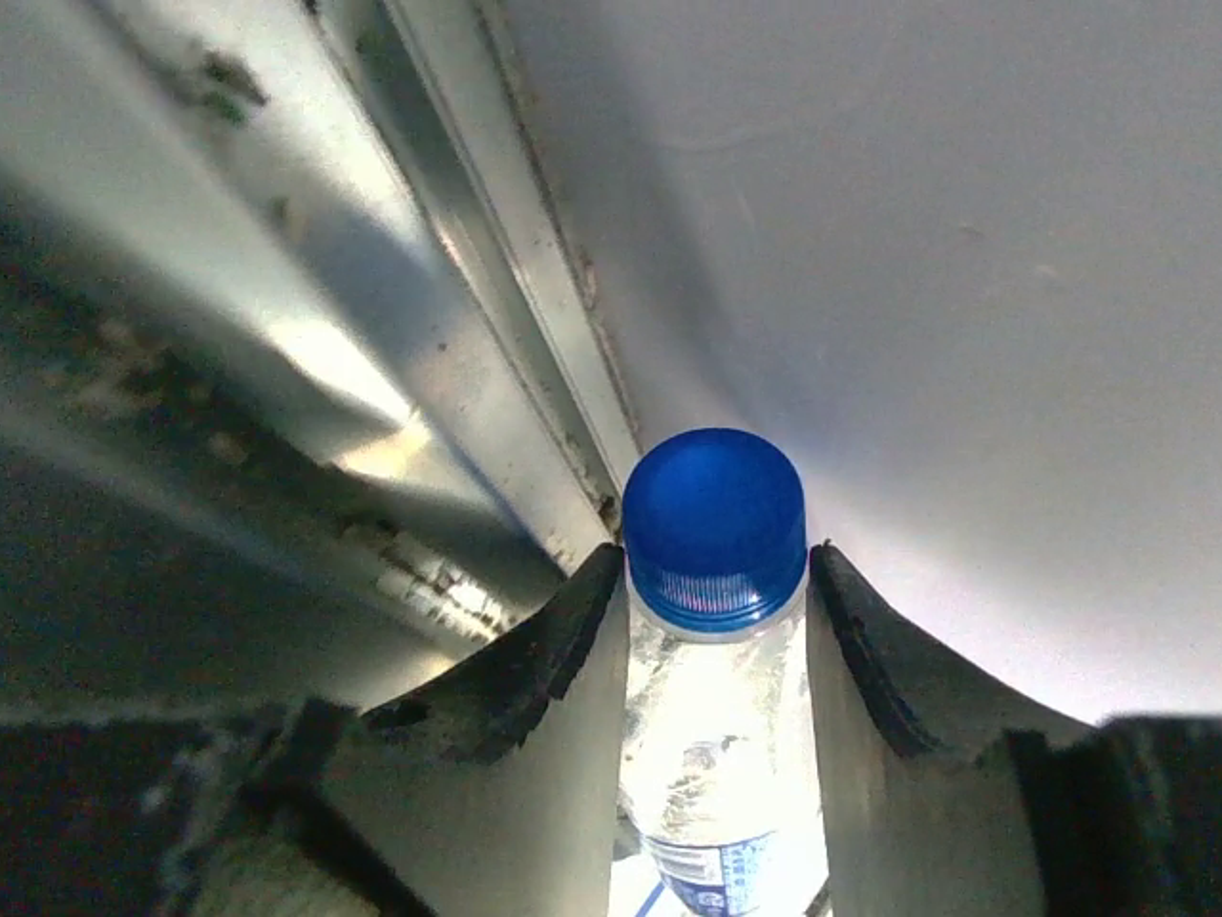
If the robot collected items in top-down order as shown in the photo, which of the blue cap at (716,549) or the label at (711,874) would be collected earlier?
The blue cap.
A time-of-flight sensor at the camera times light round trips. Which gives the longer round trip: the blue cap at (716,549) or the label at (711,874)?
The label.
